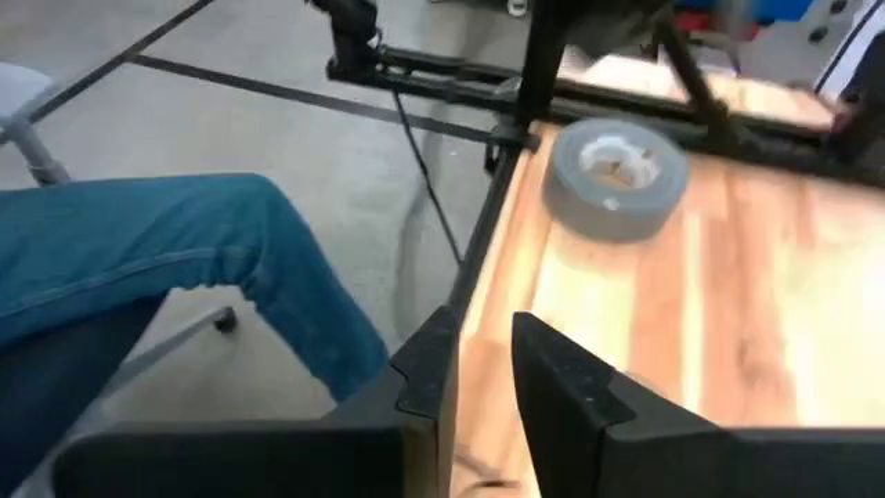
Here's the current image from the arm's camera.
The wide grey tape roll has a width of 12.4 cm.
